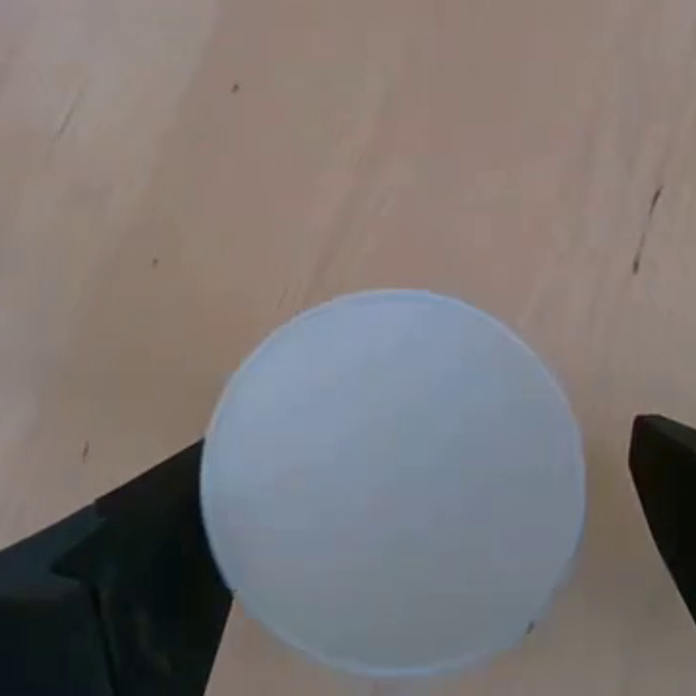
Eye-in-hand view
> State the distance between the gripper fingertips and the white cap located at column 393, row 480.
Distance is 4.1 cm.
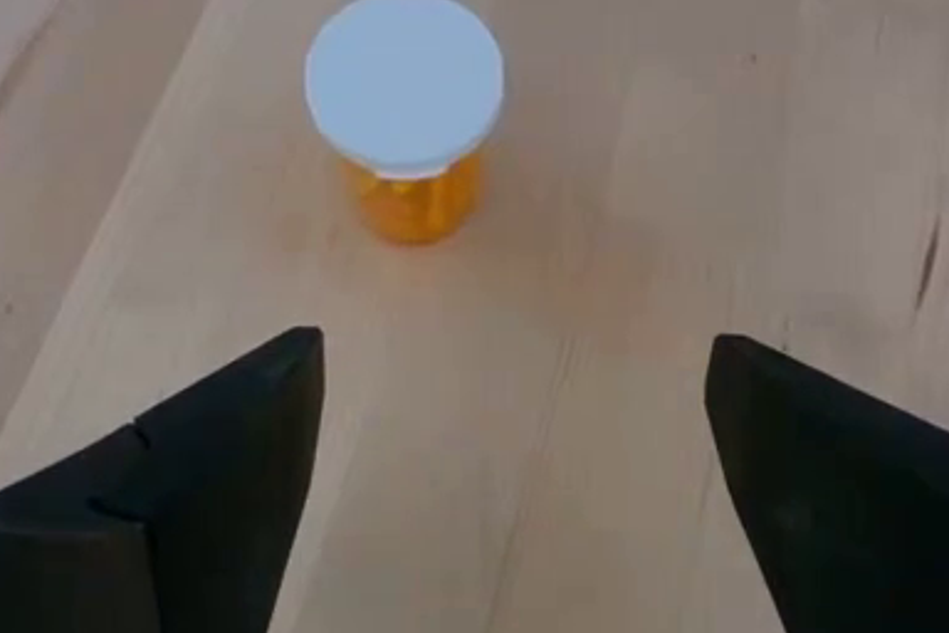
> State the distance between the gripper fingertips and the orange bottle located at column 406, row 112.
Distance is 8.7 cm.
